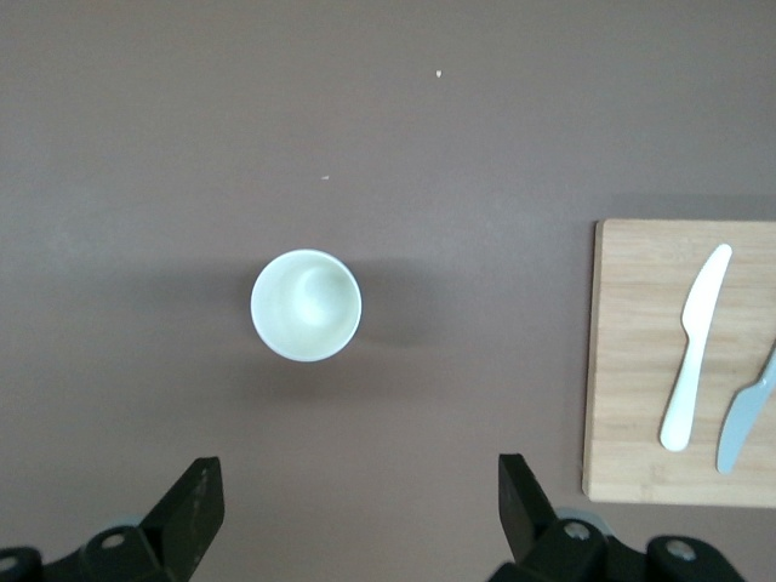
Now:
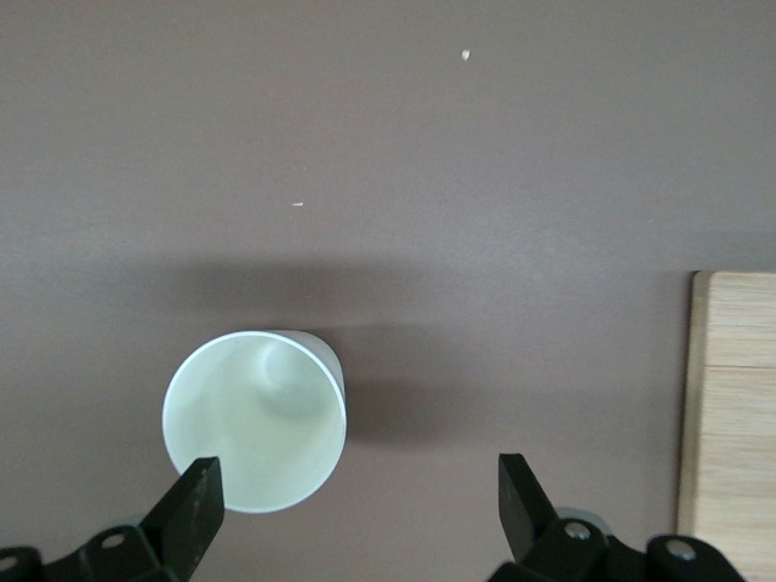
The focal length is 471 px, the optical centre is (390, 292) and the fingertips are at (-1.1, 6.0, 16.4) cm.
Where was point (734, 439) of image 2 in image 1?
[620, 333]
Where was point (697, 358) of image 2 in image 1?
[597, 278]
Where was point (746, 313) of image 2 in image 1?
[627, 247]
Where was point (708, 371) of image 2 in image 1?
[603, 286]
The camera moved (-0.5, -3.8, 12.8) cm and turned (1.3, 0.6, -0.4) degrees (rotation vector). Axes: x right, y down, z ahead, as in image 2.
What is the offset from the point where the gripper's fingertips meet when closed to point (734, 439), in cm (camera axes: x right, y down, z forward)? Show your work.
Same point in image 1: (620, 333)
Lens distortion: small
With the camera's turn undone = (620, 333) rotated by (-1.3, -0.6, 0.4) degrees = (614, 345)
Parallax in x = 614 − 734 = -120 px
Pixels from centre = 614 − 390 = 224 px
Depth = (focal length × move right − pixels from centre × move ahead) ÷ parallax = (471 × (-0.5) − 224 × 12.8) ÷ (-120) = (-235.5 − 2867.2) ÷ (-120) = -3102.7 ÷ (-120) = 25.9 cm
Right of the camera ≈ 19.1 cm
Down from the camera ≈ 8.2 cm
Offset = (right, down, depth) − fingertips = (19.1, 8.2, 25.9) − (-1.1, 6.0, 16.4) = (20.2, 2.2, 9.5) cm
Would the fingertips close on that exact spot? no
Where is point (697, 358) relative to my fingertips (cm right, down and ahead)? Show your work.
Same point in image 1: (597, 278)
Lens distortion: small
With the camera's turn undone = (597, 278) rotated by (-1.3, -0.6, 0.4) degrees = (591, 290)
Parallax in x = 591 − 697 = -106 px
Pixels from centre = 591 − 390 = 201 px
Depth = (focal length × move right − pixels from centre × move ahead) ÷ parallax = (471 × (-0.5) − 201 × 12.8) ÷ (-106) = (-235.5 − 2572.8) ÷ (-106) = -2808.3 ÷ (-106) = 26.5 cm
Right of the camera ≈ 17.5 cm
Down from the camera ≈ 3.7 cm
Offset = (right, down, depth) − fingertips = (17.5, 3.7, 26.5) − (-1.1, 6.0, 16.4) = (18.6, -2.3, 10.1) cm
Would the fingertips close on that exact spot? no
